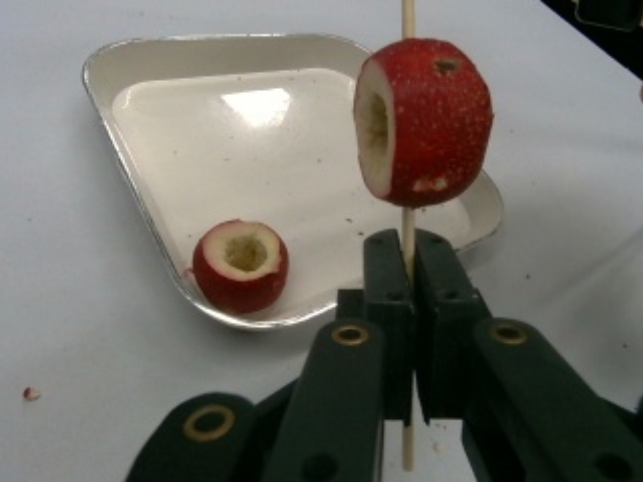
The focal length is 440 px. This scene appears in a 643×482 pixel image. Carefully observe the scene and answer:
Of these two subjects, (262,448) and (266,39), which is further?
(266,39)

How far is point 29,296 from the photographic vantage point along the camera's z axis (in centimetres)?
14.0

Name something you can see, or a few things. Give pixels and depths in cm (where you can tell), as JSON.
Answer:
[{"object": "tray", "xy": [181, 81], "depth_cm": 21.5}, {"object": "red crumb", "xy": [29, 392], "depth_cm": 12.5}, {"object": "cored red fruit", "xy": [424, 121], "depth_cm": 7.1}, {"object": "thin wooden skewer", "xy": [408, 215]}]

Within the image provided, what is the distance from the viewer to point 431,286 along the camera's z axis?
0.08 metres

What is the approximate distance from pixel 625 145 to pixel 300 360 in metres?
0.31

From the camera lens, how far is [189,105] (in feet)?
0.68

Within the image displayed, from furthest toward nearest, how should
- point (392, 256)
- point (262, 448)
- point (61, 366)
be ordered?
point (61, 366), point (392, 256), point (262, 448)

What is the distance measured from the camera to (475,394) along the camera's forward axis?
2.68 inches

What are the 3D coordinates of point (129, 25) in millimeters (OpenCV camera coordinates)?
(-99, -112, 235)

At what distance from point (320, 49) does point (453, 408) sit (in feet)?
0.73

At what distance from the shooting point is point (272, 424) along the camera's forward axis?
64mm

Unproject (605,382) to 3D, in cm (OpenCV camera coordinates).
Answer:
(12.0, 6.0, 17.4)

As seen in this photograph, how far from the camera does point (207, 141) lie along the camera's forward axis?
0.20 m

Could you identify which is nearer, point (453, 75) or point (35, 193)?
point (453, 75)

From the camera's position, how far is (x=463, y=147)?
0.07 metres

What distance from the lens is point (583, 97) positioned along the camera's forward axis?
0.34 m

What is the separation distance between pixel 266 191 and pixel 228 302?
63 millimetres

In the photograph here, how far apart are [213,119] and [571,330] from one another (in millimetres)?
189
